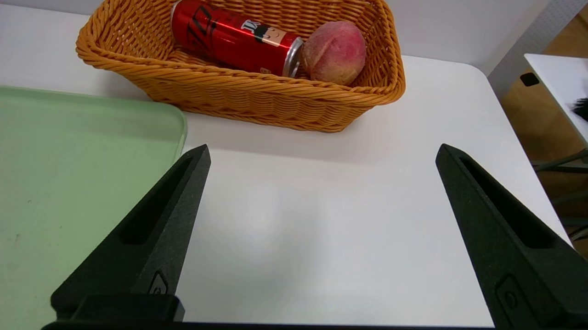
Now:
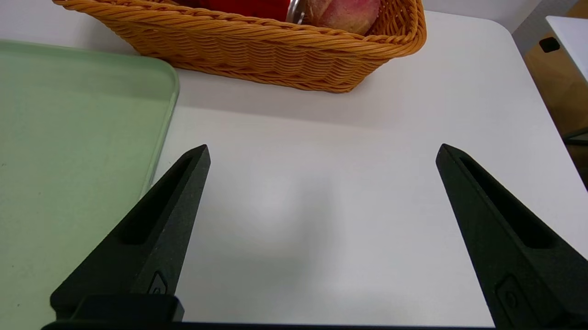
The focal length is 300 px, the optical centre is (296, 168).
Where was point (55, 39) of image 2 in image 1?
[77, 87]
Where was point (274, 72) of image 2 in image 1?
[273, 115]
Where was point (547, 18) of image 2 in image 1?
[525, 56]
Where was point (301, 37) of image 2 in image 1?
[296, 90]
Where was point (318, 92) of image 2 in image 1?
[312, 132]
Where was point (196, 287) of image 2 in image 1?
[202, 314]
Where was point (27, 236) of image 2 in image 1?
[49, 268]
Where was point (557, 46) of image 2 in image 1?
[537, 81]
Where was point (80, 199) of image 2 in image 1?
[96, 233]
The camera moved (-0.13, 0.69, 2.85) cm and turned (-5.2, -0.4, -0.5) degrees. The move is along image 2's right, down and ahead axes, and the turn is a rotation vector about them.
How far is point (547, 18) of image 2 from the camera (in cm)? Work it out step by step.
In image 1: (525, 56)
Lens distortion: small
Without the rotation = (525, 56) rotated by (5.2, 0.4, 0.5) degrees = (539, 25)
Parallax in x = 539 − 547 = -8 px, too small to triangulate
Estimated depth ≈ 95.4 cm
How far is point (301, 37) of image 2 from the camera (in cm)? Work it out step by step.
In image 1: (296, 90)
Lens distortion: small
Without the rotation = (296, 90) rotated by (5.2, 0.4, 0.5) degrees = (299, 60)
Parallax in y = 60 − 37 = 23 px
Pixels from centre = 60 − 168 = -108 px
Depth = (focal length × move down − pixels from centre × move ahead) / parallax = (300 × 0.69 − (-108) × 2.85) / 23 = (207 − (-307.8)) / 23 = 514.8 / 23 = 22.4 cm
